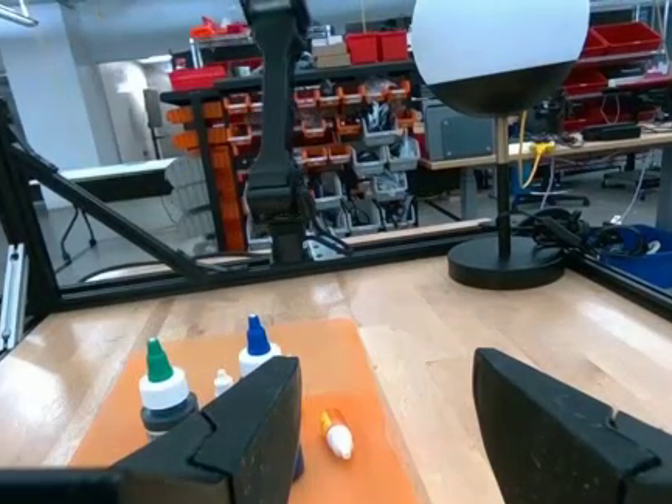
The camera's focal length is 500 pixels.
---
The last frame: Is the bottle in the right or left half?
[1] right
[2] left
[2] left
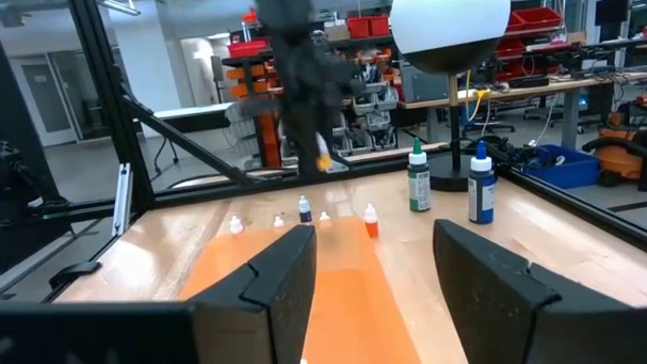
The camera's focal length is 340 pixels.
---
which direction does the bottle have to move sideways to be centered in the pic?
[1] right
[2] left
[2] left
